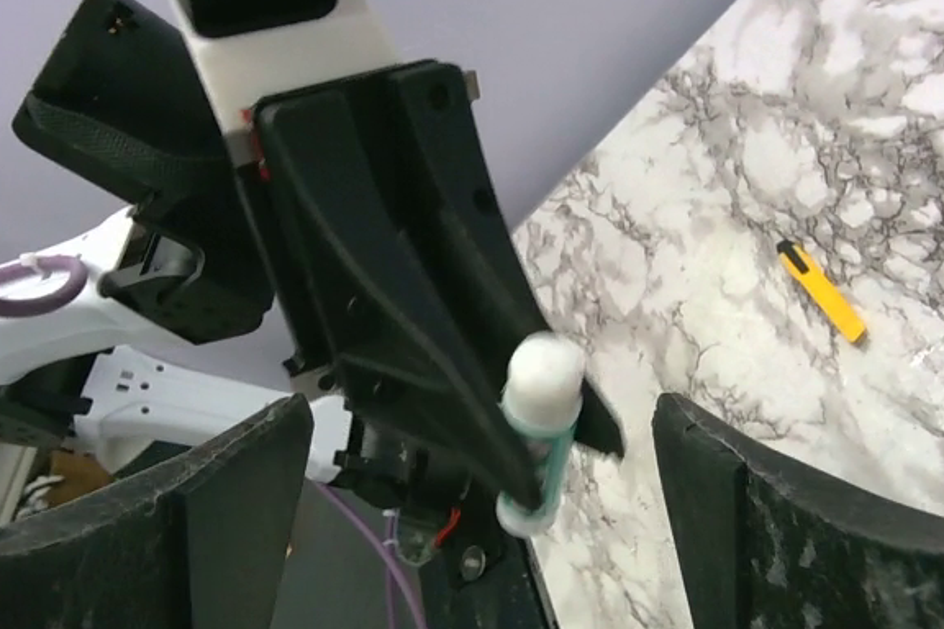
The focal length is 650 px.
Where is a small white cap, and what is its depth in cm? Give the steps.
Pixel: (549, 364)
Opposite edges: (536, 428), (554, 335)
Size in the image = sqrt((554 - 536)^2 + (428 - 335)^2) = 95 px
Actual size ≈ 2.3 cm
Distance = focal length * actual size / size in the image = 650 * 2.3 / 95 = 15.7 cm
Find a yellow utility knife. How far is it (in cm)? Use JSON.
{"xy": [797, 261], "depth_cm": 46.5}
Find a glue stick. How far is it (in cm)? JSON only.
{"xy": [541, 400], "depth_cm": 15.2}
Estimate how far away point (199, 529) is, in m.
0.095
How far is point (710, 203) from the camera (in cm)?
55.7
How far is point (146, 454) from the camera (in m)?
0.489
